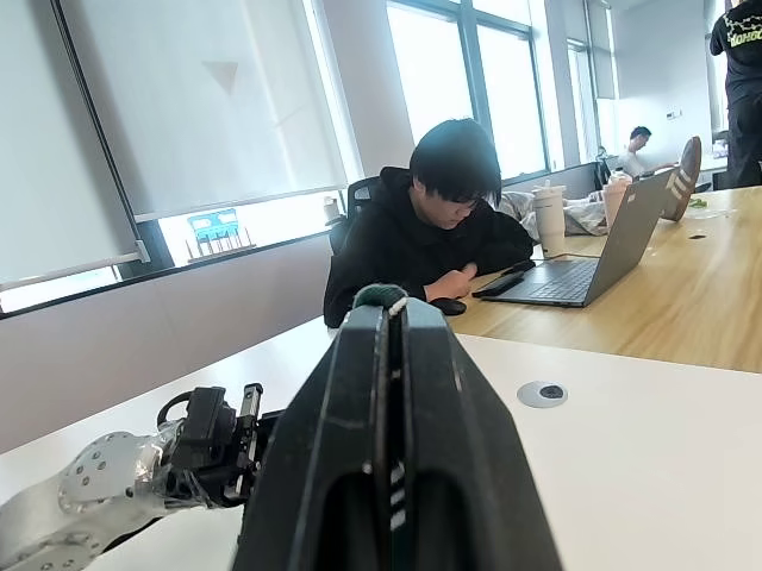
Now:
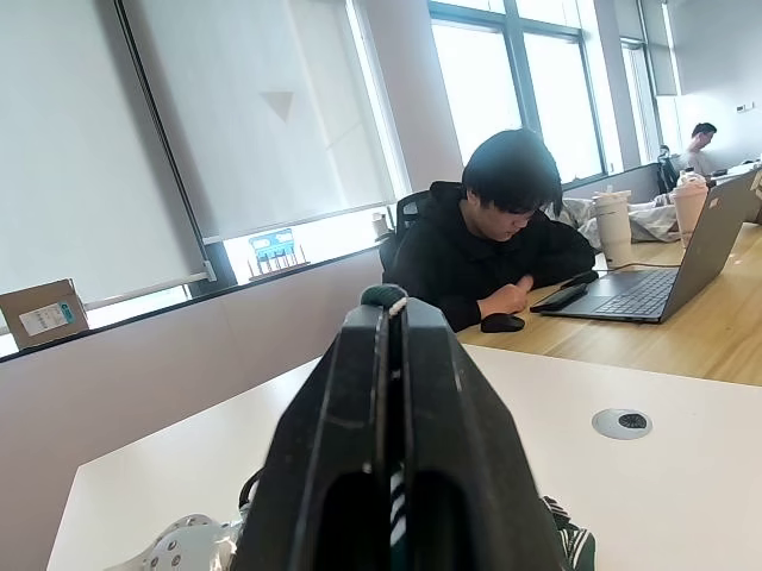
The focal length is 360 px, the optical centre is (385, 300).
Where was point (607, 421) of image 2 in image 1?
[530, 392]
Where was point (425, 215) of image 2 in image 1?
[376, 201]
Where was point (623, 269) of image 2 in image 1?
[556, 259]
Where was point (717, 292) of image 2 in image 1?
[634, 280]
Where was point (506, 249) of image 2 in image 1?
[451, 237]
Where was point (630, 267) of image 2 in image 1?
[562, 257]
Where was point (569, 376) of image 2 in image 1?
[501, 354]
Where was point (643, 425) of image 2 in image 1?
[560, 395]
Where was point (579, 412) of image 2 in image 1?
[506, 385]
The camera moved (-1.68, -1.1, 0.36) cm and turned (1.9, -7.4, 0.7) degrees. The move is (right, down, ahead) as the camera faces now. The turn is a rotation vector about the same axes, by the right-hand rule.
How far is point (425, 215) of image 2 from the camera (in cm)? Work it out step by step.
In image 1: (376, 201)
Lens distortion: small
Without the rotation = (376, 201) rotated by (-1.9, 7.4, -0.7) degrees = (421, 213)
Shift in x = 421 - 425 = -4 px, too small to triangulate
Depth ≈ 101.6 cm
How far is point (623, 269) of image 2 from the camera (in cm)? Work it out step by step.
In image 1: (556, 259)
Lens distortion: small
Without the rotation = (556, 259) rotated by (-1.9, 7.4, -0.7) degrees = (616, 266)
Shift in x = 616 - 623 = -7 px, too small to triangulate
Depth ≈ 104.2 cm
